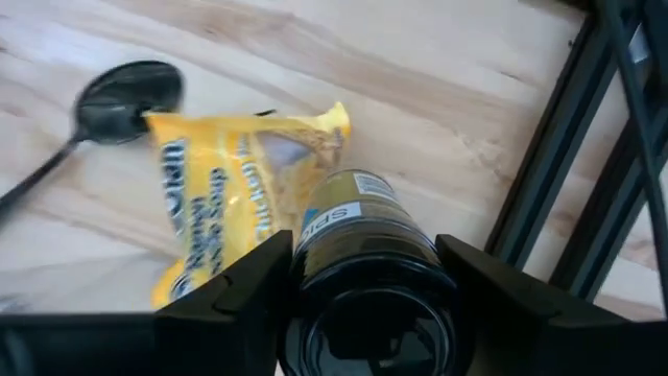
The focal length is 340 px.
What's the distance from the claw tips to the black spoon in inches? 7.4
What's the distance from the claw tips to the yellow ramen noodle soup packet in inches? 4.1
